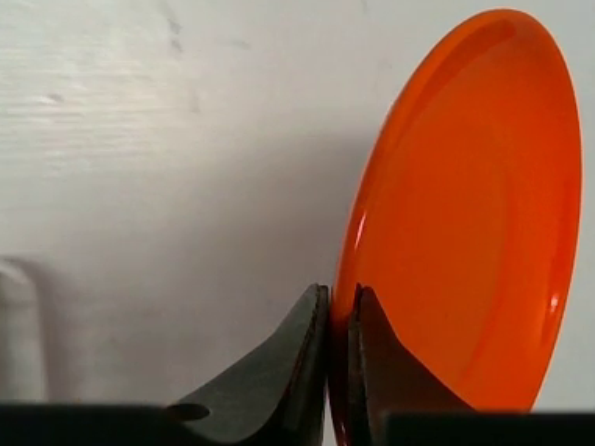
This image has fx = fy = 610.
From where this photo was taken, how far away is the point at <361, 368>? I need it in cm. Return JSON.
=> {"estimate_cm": 9.3}
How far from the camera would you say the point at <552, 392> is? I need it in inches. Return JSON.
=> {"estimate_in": 16.0}
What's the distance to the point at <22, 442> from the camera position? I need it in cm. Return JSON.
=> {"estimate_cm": 3.5}
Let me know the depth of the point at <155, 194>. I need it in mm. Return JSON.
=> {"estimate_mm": 322}
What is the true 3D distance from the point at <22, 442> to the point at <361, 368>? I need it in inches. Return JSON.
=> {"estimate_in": 2.5}
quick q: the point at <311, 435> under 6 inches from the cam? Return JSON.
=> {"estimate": true}
